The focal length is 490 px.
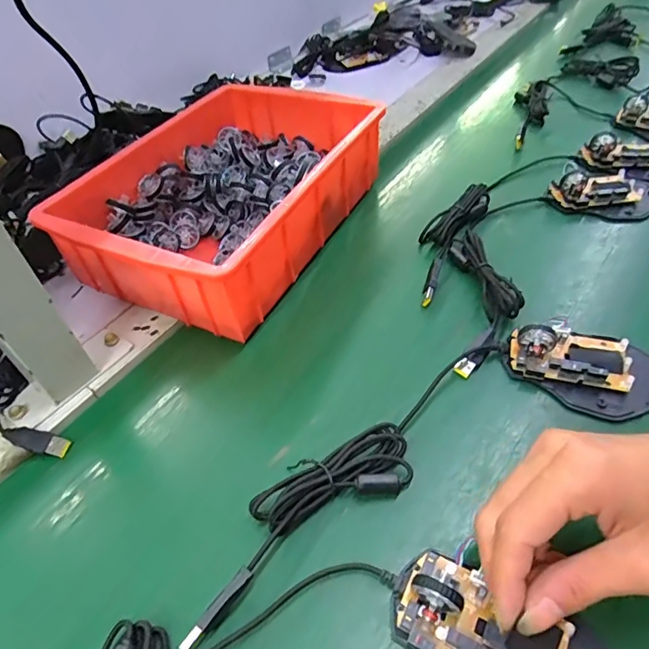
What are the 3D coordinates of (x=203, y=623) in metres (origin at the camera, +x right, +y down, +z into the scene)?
(-0.062, 0.153, 0.251)

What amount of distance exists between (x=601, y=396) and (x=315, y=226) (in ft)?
0.87

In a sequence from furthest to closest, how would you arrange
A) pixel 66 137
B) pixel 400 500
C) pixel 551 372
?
1. pixel 66 137
2. pixel 551 372
3. pixel 400 500

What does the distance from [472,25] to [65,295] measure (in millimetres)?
827

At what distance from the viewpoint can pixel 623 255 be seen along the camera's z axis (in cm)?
44.0

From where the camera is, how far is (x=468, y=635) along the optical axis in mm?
246

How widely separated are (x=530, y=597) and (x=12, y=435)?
33.9 centimetres

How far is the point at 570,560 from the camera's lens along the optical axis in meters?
0.23

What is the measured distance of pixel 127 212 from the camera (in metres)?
0.45

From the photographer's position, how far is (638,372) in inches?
13.66

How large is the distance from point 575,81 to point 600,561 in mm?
676

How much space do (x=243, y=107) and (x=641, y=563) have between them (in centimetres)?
54.8

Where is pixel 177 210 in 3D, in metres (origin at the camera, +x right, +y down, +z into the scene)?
(-0.148, -0.115, 0.496)

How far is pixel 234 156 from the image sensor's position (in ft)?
1.69

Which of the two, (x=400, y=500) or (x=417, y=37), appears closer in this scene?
(x=400, y=500)

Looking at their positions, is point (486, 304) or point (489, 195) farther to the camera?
point (489, 195)

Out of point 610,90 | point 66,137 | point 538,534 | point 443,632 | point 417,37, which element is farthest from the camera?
point 417,37

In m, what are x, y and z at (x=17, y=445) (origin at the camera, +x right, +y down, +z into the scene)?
(-0.213, 0.084, 0.341)

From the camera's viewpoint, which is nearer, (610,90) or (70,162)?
(70,162)

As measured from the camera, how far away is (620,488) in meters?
0.21

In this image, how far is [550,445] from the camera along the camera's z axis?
0.24 metres

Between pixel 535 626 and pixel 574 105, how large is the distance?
2.066 ft

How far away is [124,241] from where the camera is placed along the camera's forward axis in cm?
36.5
